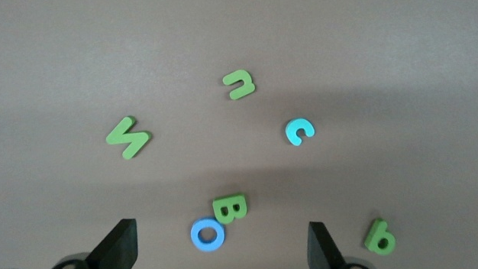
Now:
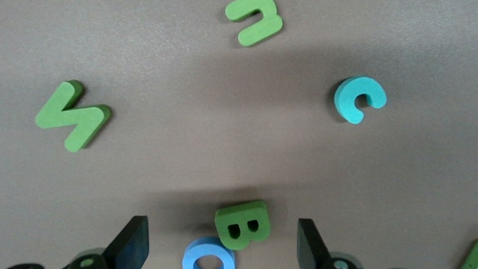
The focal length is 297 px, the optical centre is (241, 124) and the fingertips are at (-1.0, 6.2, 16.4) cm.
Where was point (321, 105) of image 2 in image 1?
[278, 134]
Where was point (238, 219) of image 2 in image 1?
[227, 203]
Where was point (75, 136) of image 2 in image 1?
[129, 150]
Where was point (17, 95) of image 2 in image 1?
[95, 124]
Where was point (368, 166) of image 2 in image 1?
[306, 171]
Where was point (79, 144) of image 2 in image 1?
[131, 155]
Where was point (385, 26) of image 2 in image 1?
[315, 87]
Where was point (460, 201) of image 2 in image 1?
[363, 194]
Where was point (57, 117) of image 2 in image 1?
[119, 137]
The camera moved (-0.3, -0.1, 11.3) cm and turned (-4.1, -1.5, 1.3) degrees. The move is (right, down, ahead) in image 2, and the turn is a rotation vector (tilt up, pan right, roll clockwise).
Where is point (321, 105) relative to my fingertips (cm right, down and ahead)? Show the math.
Same point in image 1: (278, 134)
Lens distortion: small
With the camera's turn undone = (278, 134) rotated by (4.1, 1.5, -1.3) degrees = (286, 112)
Disparity in x = 286 - 321 = -35 px
Pixels from centre = 286 - 241 = 45 px
Depth = (focal length * move right - pixels from centre * move ahead) / disparity = (297 * (-0.3) - 45 * 11.3) / (-35) = (-89.1 - 508.5) / (-35) = -597.6 / (-35) = 17.1 cm
Right of the camera = (x - centre x) * depth / focal length = (321 - 241) * 17.1 / 297 = 4.6 cm
Down from the camera = (y - centre y) * depth / focal length = (105 - 124) * 17.1 / 297 = -1.1 cm
Offset = (right, down, depth) - fingertips = (4.6, -1.1, 17.1) - (-1.0, 6.2, 16.4) = (5.6, -7.3, 0.7) cm
Would the fingertips close on that exact spot? no
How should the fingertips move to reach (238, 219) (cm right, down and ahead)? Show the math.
Same point in image 1: (227, 203)
Lens distortion: small
With the camera's turn undone = (227, 203) rotated by (4.1, 1.5, -1.3) degrees = (236, 181)
Disparity in y = 181 - 219 = -38 px
Pixels from centre = 181 - 124 = 57 px
Depth = (focal length * move down - pixels from centre * move ahead) / disparity = (297 * (-0.1) - 57 * 11.3) / (-38) = (-29.7 - 644.1) / (-38) = -673.8 / (-38) = 17.7 cm
Right of the camera = (x - centre x) * depth / focal length = (238 - 241) * 17.7 / 297 = -0.2 cm
Down from the camera = (y - centre y) * depth / focal length = (219 - 124) * 17.7 / 297 = 5.7 cm
Offset = (right, down, depth) - fingertips = (-0.2, 5.7, 17.7) - (-1.0, 6.2, 16.4) = (0.8, -0.5, 1.3) cm
Would the fingertips close on that exact spot? maybe
